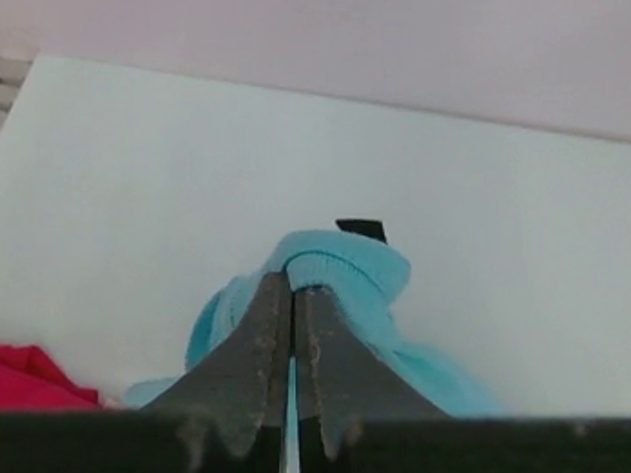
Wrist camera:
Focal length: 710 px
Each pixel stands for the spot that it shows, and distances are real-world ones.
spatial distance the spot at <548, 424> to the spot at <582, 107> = 24 inches.
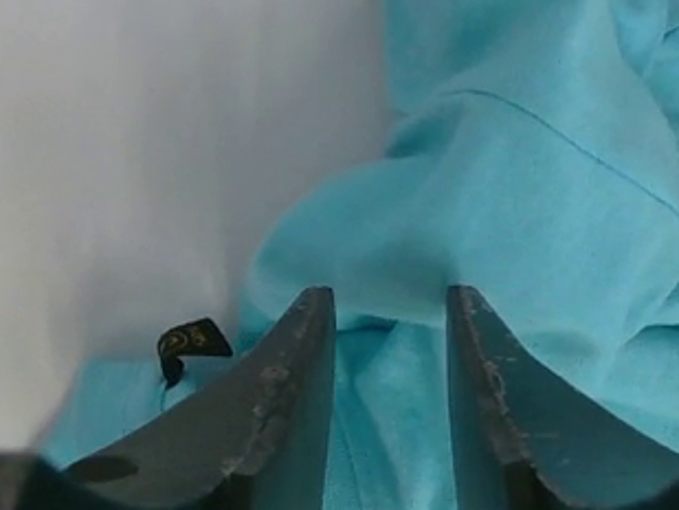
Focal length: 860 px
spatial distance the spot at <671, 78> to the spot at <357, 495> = 5 inches.
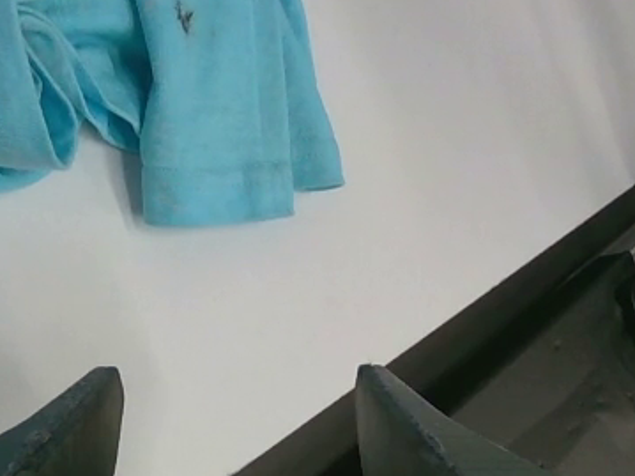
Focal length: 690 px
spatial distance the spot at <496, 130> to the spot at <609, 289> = 5 inches.
